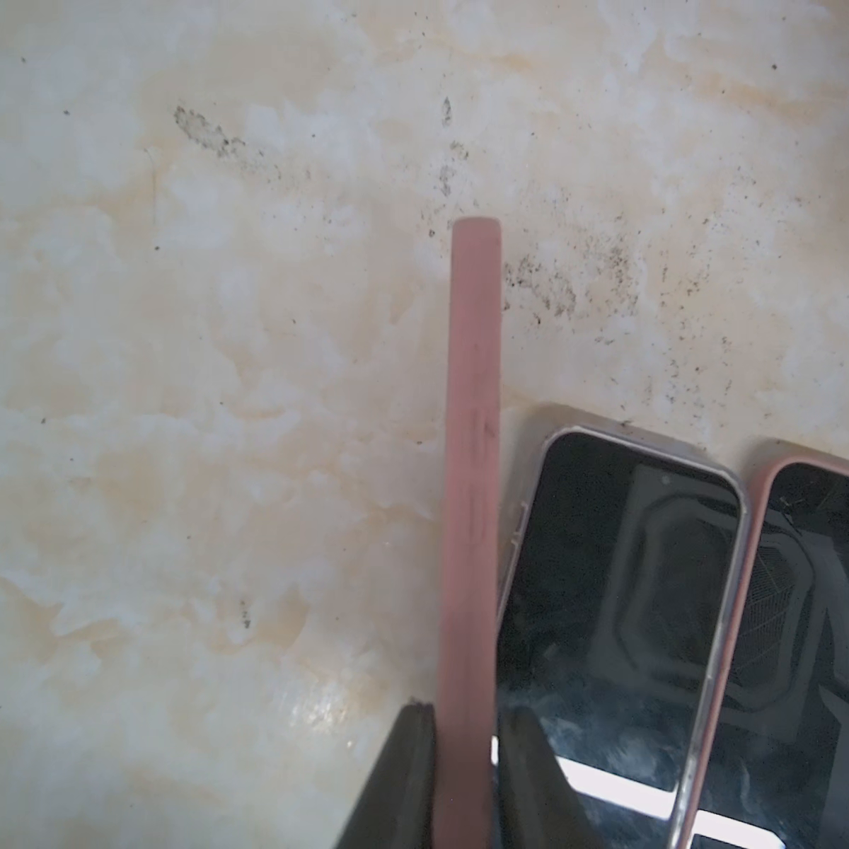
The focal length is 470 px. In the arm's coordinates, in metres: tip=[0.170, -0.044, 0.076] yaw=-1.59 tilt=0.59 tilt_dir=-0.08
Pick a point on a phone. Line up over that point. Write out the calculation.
Phone: pixel (825, 750)
Where the gripper would land: (449, 712)
Error right in the image ~ 0.125 m
Error up in the image ~ -0.036 m
Image right, in the arm's axes = (cos(yaw), sin(yaw)) = (cos(-1.59), sin(-1.59)) = (-0.019, -1.000)
Image up, in the arm's axes = (-sin(yaw), cos(yaw)) = (1.000, -0.019)
Move = error right * image right + error up * image up = 0.125 * (-0.019, -1.000) + (-0.036) * (1.000, -0.019) = (-0.038, -0.124) m
Goal = tip + move = (0.170, -0.044) + (-0.038, -0.124) = (0.132, -0.168) m
Length of the move = sqrt((-0.038)**2 + (-0.124)**2) = 0.130 m
Lined up to begin with (within 0.02 m)? 0.130 >= 0.02, so no
